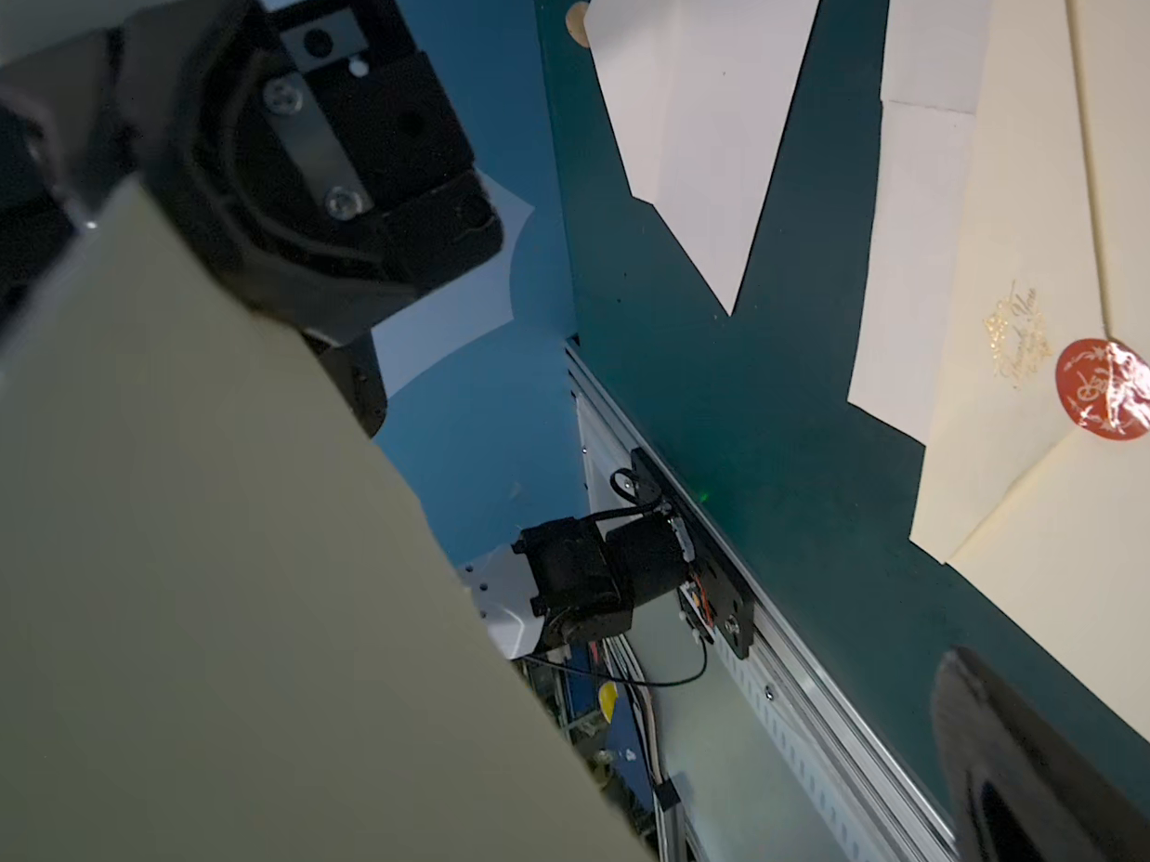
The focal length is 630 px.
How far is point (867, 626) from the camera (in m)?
0.34
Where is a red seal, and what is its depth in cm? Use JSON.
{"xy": [1109, 386], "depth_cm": 18.7}
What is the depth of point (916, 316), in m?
0.25
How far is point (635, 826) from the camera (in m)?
0.07
